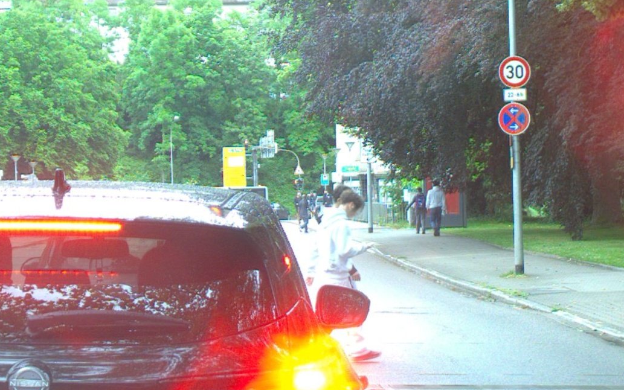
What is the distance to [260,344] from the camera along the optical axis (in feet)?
17.5

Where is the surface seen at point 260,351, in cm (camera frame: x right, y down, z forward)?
(-13, 39, 527)

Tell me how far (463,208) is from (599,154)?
62.3ft

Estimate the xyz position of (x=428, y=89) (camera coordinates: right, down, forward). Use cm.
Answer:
(307, -275, 5467)

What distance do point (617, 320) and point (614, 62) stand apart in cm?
2938

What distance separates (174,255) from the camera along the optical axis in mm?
5169

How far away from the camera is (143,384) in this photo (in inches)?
202

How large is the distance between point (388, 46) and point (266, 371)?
58474 millimetres

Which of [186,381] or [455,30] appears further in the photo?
[455,30]

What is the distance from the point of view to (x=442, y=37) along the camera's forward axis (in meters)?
54.3

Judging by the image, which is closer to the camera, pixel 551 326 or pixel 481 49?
pixel 551 326

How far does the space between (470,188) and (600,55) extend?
15.1 meters

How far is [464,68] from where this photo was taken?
51.2 metres

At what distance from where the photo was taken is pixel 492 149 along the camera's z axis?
65745 millimetres

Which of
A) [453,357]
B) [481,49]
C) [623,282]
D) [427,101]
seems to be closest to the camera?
[453,357]

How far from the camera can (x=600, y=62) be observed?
55251mm

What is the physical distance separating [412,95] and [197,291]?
1963 inches

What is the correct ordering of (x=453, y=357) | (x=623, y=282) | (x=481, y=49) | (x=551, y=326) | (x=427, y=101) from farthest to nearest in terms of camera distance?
1. (x=427, y=101)
2. (x=481, y=49)
3. (x=623, y=282)
4. (x=551, y=326)
5. (x=453, y=357)

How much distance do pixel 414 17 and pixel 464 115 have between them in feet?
11.3

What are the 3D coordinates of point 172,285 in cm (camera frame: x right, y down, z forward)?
(-35, 22, 511)

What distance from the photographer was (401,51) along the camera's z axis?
57319 mm

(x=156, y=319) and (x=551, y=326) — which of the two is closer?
(x=156, y=319)

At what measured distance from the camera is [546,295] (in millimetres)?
32963
